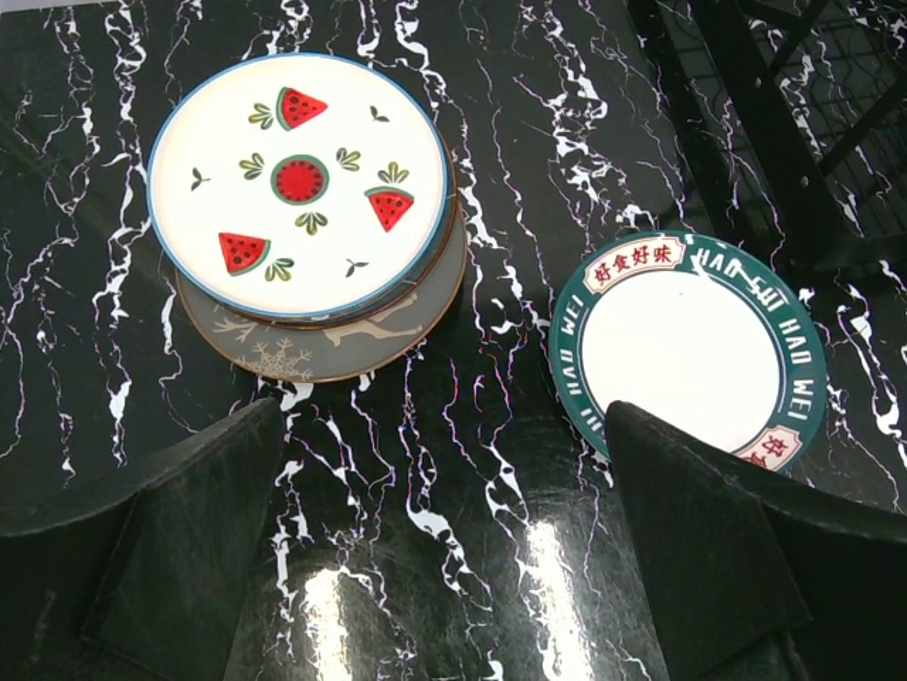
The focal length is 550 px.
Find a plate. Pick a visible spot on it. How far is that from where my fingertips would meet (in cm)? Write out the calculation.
Where the fingertips would meet: pixel (448, 417), depth: about 14.9 cm
Plate: pixel (675, 325), depth: about 41.9 cm
Forward = object depth - fingertip depth = 41.9 - 14.9 = 27.0 cm
Right of the fingertips: about 16.9 cm
Down from the fingertips: about -3.5 cm
Straight-line distance = sqrt(forward^2 + right^2 + down^2) = sqrt(27.0^2 + 16.9^2 + (-3.5)^2) = 32.0 cm
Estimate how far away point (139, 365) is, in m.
0.40
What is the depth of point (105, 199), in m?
0.45
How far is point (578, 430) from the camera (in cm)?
37.4
